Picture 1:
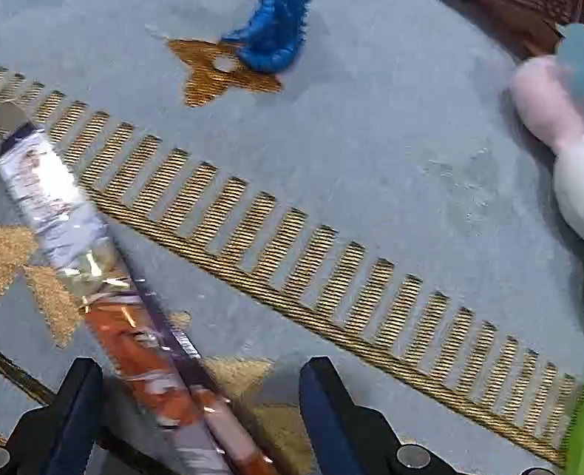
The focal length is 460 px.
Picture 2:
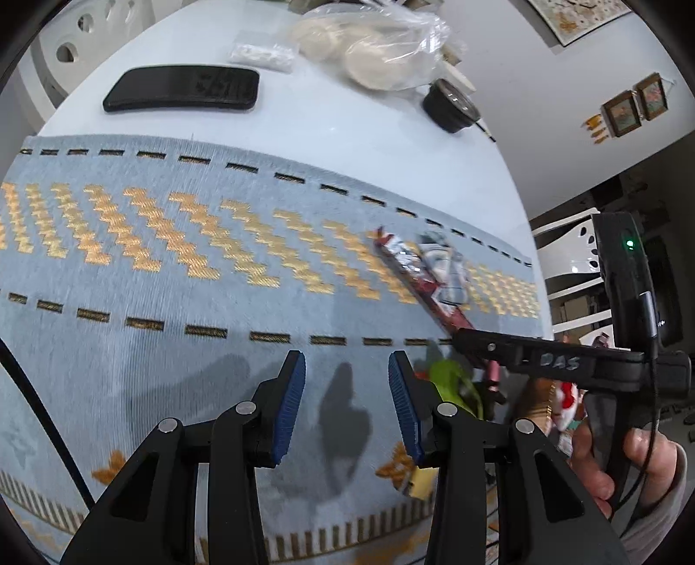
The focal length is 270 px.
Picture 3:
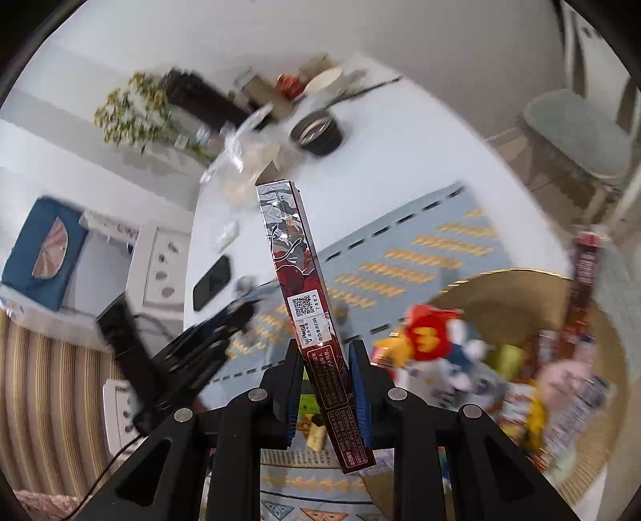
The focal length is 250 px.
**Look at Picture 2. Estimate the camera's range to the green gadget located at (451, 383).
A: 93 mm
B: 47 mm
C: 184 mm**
C: 184 mm

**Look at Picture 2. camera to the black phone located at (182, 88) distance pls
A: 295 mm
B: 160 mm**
B: 160 mm

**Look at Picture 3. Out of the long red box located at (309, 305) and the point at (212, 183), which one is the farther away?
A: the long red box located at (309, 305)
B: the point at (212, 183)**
B: the point at (212, 183)

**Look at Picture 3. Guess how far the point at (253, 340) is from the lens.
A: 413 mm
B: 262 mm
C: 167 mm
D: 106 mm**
A: 413 mm

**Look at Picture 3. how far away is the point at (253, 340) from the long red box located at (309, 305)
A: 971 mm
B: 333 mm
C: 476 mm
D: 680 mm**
B: 333 mm

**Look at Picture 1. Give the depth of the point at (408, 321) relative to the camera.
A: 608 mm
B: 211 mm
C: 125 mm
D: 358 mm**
C: 125 mm

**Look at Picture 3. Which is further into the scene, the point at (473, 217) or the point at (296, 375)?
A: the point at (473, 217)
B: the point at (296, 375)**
A: the point at (473, 217)

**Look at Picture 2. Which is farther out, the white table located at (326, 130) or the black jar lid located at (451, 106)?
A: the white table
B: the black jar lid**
B: the black jar lid

